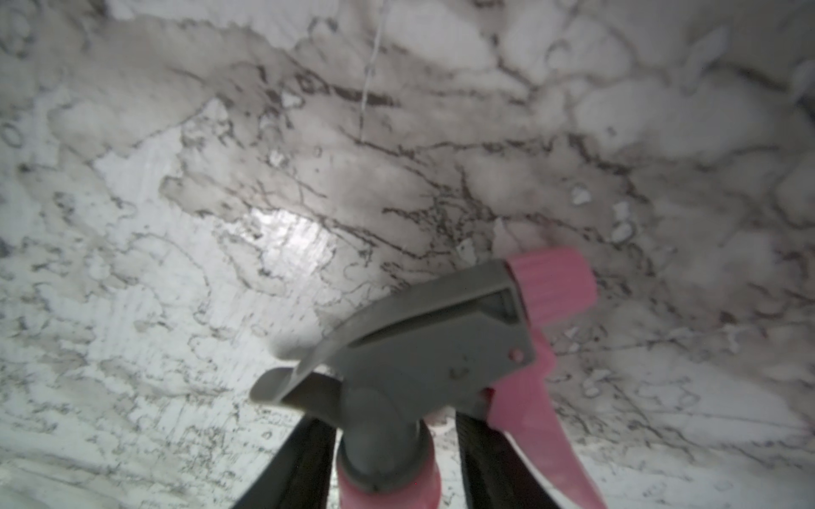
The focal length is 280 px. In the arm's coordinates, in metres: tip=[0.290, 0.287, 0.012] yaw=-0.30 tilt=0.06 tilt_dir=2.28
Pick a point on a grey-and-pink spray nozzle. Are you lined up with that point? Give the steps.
Grey-and-pink spray nozzle: at (448, 340)
Where the gripper would land: (399, 409)
Error right in the image ≈ 0.012 m
Error up in the image ≈ 0.040 m
Image right, in the arm's axes = (cos(yaw), sin(yaw)) = (cos(-0.30), sin(-0.30)) = (0.955, -0.296)
Image up, in the arm's axes = (-sin(yaw), cos(yaw)) = (0.296, 0.955)
Move = error right × image right + error up × image up = 0.012 × (0.955, -0.296) + 0.040 × (0.296, 0.955) = (0.023, 0.035) m
Target = tip + move = (0.290, 0.287) + (0.023, 0.035) = (0.313, 0.322) m
Length of the move = √(0.023² + 0.035²) = 0.042 m
Lined up (within 0.02 m)? 0.042 ≥ 0.02, so no
